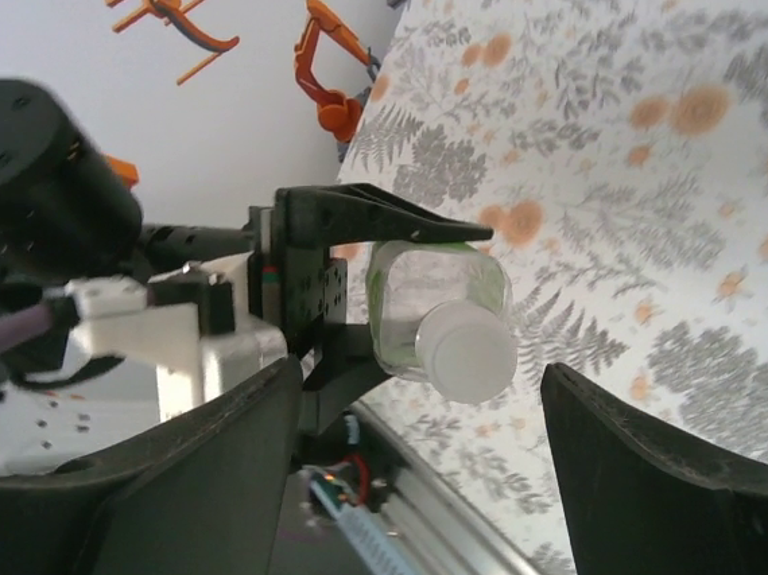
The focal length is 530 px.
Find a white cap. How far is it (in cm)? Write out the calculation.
Position in the image: (465, 345)
Edges: (441, 304), (492, 397)
Size in the image = sqrt((492 - 441)^2 + (397 - 304)^2) = 106 px
True size ≈ 3.6 cm
Depth = focal length * true size / size in the image = 530 * 3.6 / 106 = 18.0 cm
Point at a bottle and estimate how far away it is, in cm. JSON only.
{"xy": [426, 350], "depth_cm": 17.8}
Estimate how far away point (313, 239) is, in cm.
20.6
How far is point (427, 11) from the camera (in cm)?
70.8
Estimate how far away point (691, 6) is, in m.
0.43
